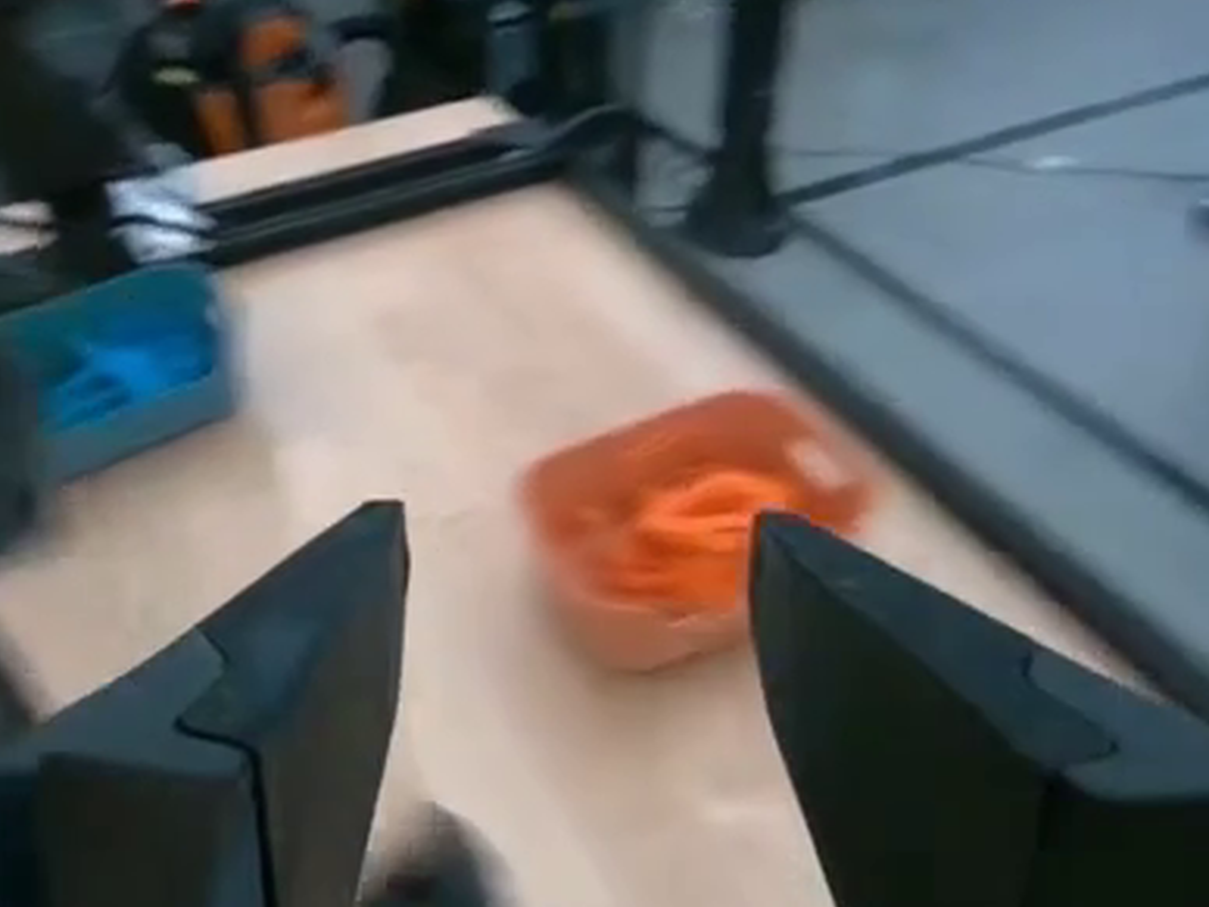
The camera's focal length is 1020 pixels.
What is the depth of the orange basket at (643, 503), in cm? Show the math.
Actual span: about 16.1 cm
Opposite edges: (547, 581), (868, 469)
Span in pixels = sqrt((868 - 547)^2 + (581 - 469)^2) = 340 px
Distance = focal length * actual span / span in pixels = 1020 * 16.1 / 340 = 48.3 cm
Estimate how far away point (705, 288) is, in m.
0.677
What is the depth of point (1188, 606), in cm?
149.6
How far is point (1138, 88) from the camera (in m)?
2.871
